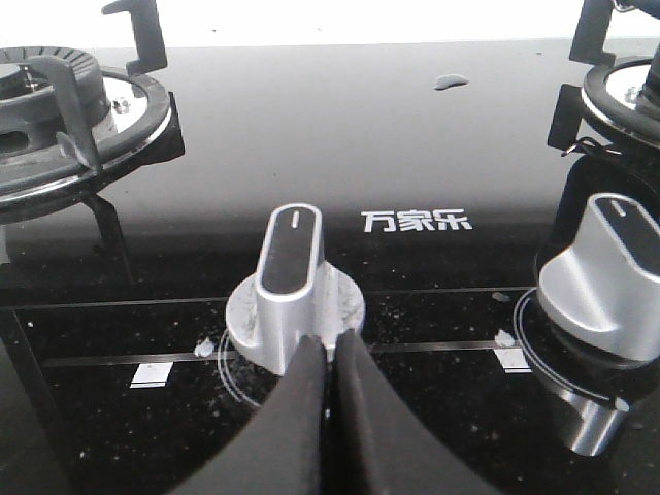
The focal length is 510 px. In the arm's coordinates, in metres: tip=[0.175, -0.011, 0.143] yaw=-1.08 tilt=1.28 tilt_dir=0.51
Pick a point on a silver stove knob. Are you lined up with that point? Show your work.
Silver stove knob: at (292, 285)
Spot straight below the gripper: (332, 455)
Gap right in the picture ≈ -0.008 m
Gap up in the picture ≈ 0.023 m
Picture right, in the arm's axes = (cos(yaw), sin(yaw)) = (cos(-1.08), sin(-1.08)) = (0.471, -0.882)
Picture up, in the arm's axes = (-sin(yaw), cos(yaw)) = (0.882, 0.471)
Move = gap right × picture right + gap up × picture up = -0.008 × (0.471, -0.882) + 0.023 × (0.882, 0.471) = (0.017, 0.018) m
Goal = tip + move = (0.175, -0.011) + (0.017, 0.018) = (0.192, 0.007) m
Length of the move = √(0.017² + 0.018²) = 0.025 m
Lined up (within 0.02 m)? 0.025 ≥ 0.02, so no
